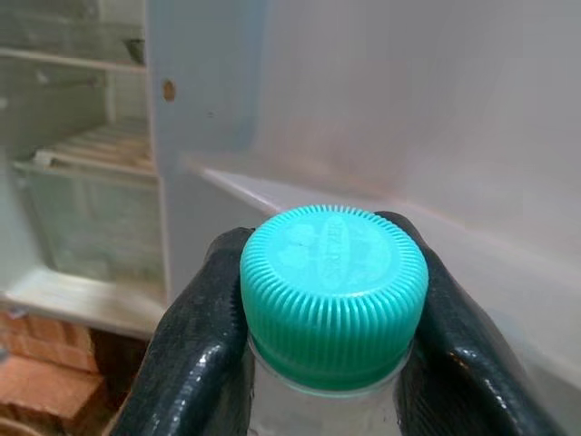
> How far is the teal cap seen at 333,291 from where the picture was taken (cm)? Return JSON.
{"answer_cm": 5.7}
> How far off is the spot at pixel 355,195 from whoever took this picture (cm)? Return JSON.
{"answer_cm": 24.7}
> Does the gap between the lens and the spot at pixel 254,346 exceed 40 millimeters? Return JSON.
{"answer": true}
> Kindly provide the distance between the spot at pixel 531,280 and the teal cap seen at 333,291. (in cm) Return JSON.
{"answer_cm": 18.1}
